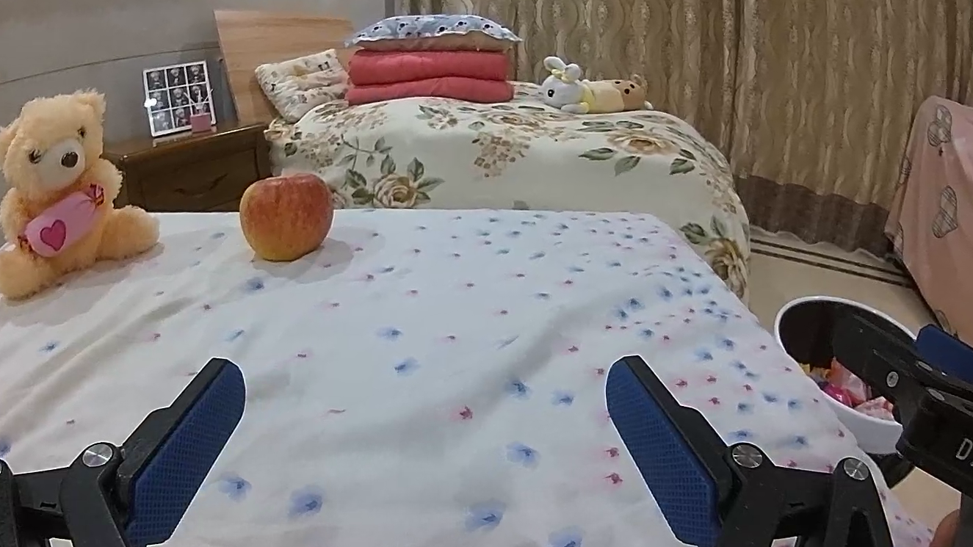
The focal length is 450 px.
Seen from the camera, does reaching the apple from its right put the hand between the cream teddy bear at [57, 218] and the apple?
a. yes b. no
Answer: b
Is the apple closest to the left or right edge of the photo?
a. left b. right
Answer: a
If the cream teddy bear were pushed directly toward the centre of the photo, which way would it move in the image, right or left?
a. left b. right
Answer: b
